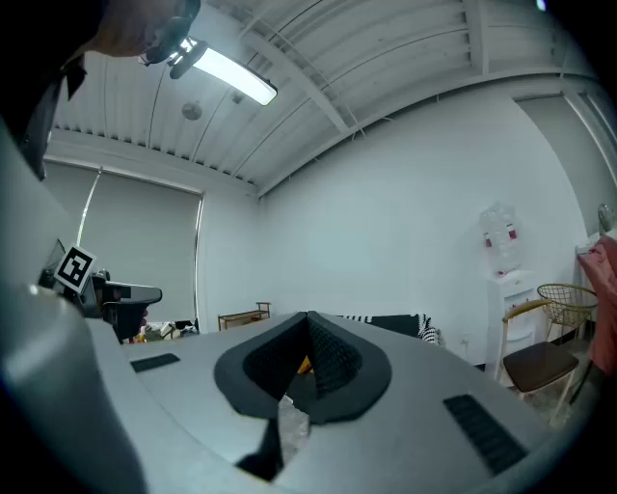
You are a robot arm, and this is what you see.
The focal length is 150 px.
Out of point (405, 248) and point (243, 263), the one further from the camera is point (243, 263).
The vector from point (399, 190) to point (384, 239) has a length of 0.49 m.
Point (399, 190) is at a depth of 1.19 m.
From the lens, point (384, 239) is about 1.25 m away.
